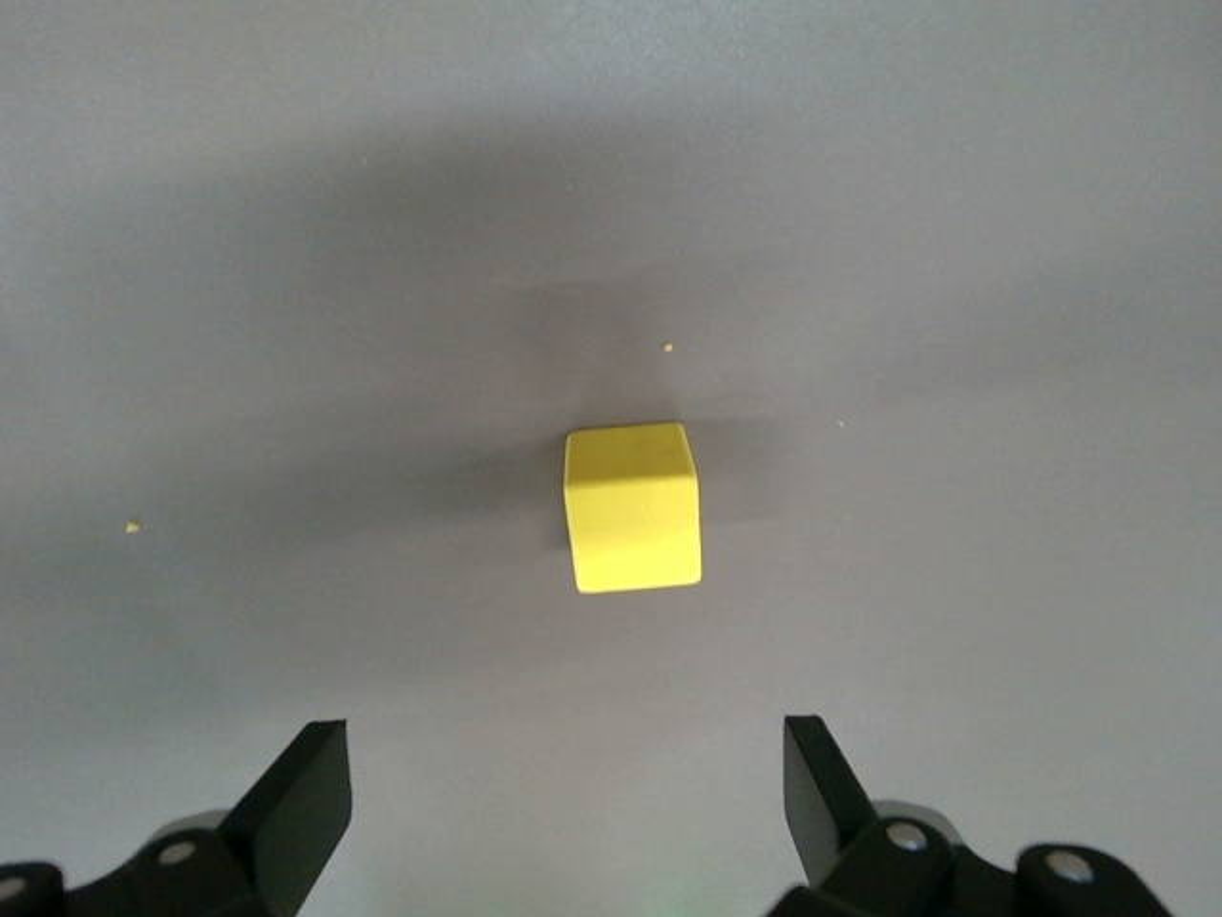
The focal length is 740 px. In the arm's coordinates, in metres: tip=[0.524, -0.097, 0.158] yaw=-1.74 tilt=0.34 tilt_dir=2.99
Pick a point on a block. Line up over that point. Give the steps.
Block: at (634, 507)
Where the gripper would land: (579, 464)
Offset right in the picture ≈ 0.020 m
Offset up in the picture ≈ -0.012 m
Picture right, in the arm's axes = (cos(yaw), sin(yaw)) = (cos(-1.74), sin(-1.74)) = (-0.168, -0.986)
Picture up, in the arm's axes = (-sin(yaw), cos(yaw)) = (0.986, -0.168)
Move = offset right × picture right + offset up × picture up = 0.020 × (-0.168, -0.986) + (-0.012) × (0.986, -0.168) = (-0.015, -0.018) m
Goal = tip + move = (0.524, -0.097) + (-0.015, -0.018) = (0.509, -0.115) m
Length of the move = √((-0.015)² + (-0.018)²) = 0.023 m
Lined up already (within 0.02 m)? 0.023 ≥ 0.02, so no
